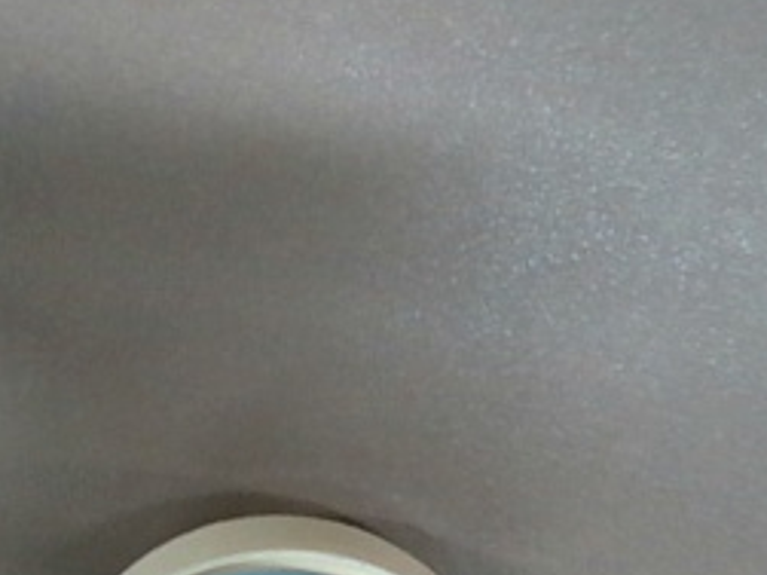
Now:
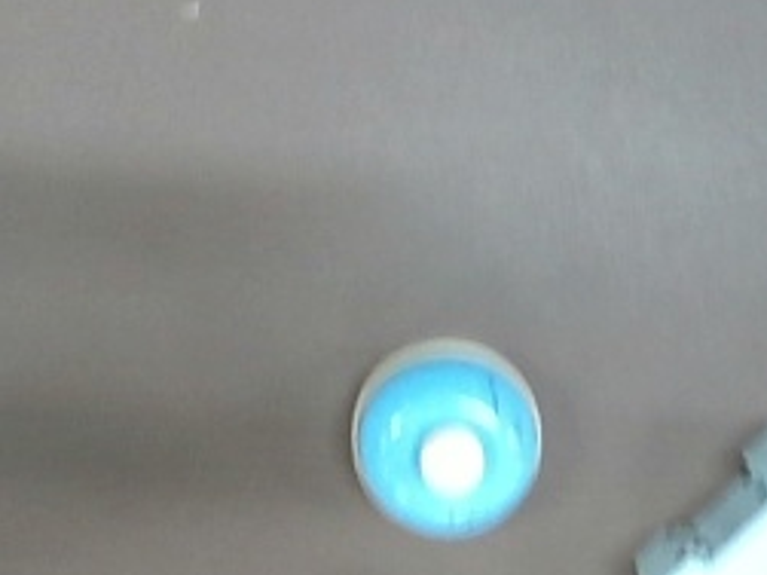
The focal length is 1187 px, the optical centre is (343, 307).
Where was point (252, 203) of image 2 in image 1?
out of view
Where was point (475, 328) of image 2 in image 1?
[442, 484]
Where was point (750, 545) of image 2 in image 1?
out of view
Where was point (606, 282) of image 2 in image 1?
[764, 422]
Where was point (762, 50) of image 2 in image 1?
out of view
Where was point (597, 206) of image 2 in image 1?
out of view
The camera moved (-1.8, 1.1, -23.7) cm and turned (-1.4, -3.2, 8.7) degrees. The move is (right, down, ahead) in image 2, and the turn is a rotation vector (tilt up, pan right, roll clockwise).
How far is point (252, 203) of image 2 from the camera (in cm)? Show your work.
In image 1: out of view, so can't triangulate
Estimated depth ≈ 40.4 cm
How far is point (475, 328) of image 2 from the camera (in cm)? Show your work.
In image 1: (442, 484)
Lens distortion: small
Corrected for the turn = (442, 484) rotated by (1.4, 3.2, -8.7) degrees = (532, 434)
Parallax in y = 434 - 328 = 106 px
Pixels from centre = 434 - 307 = 127 px
Depth = (focal length · move down - pixels from centre · move ahead) / parallax = (1187 · 1.1 - 127 · (-23.7)) / 106 = (1305.7 - (-3009.9)) / 106 = 4315.6 / 106 = 40.7 cm
